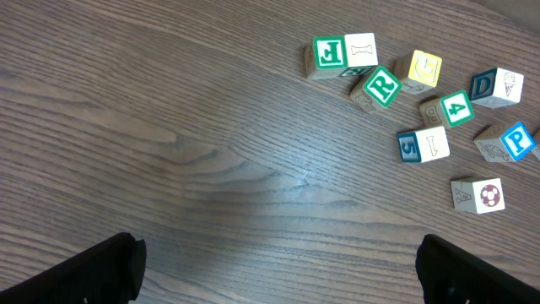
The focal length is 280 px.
What left-right and up-down translation of the end effector aligns it with the cropped cube at pixel (495, 84), leaving depth alone?
A: 22.2 cm to the left, 1.5 cm up B: 22.2 cm to the right, 1.5 cm up
-> B
Does the TCP fall short of the cropped cube at pixel (495, 84) after 10 cm along its heading?
A: No B: Yes
-> B
